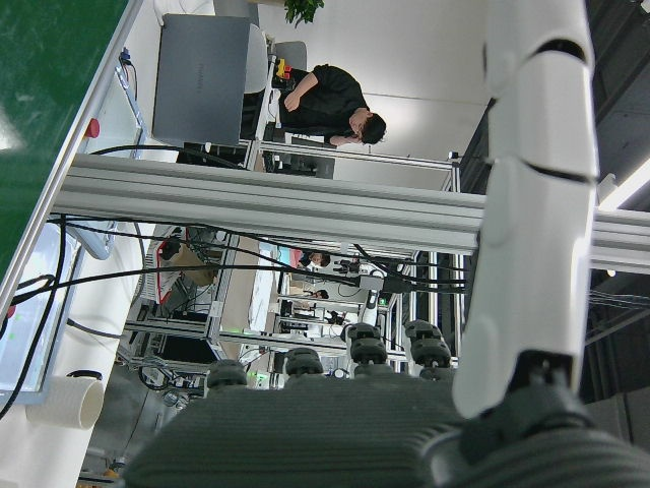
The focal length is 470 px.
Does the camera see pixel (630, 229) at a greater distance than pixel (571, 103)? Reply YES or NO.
YES
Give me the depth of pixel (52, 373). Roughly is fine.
I'd say 81 cm.
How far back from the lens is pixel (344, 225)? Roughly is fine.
Estimated at 48 cm.
